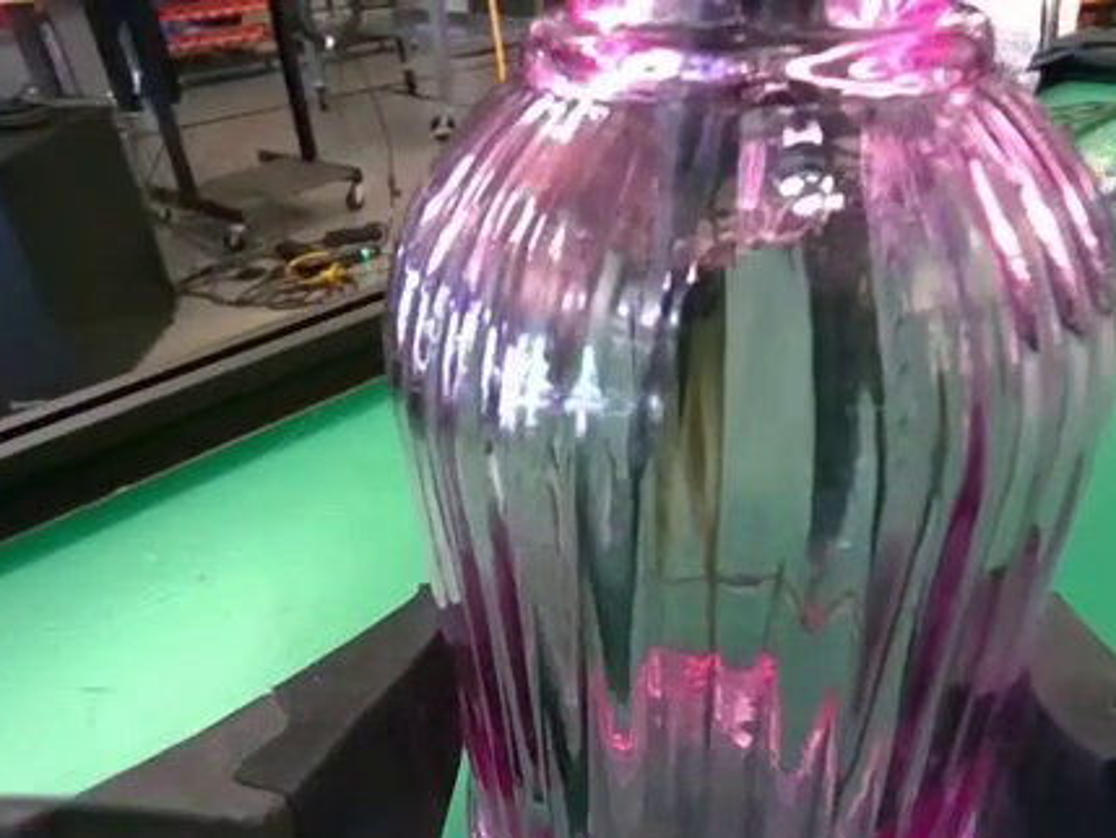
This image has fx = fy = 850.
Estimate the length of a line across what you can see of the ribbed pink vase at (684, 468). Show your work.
Real size ≈ 5.7 cm
Edges: (414, 468), (1083, 468)
Apparent size = 1083 − 414 = 669 px
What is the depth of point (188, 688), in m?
0.148
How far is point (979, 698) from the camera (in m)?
0.074
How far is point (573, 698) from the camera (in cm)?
7.5
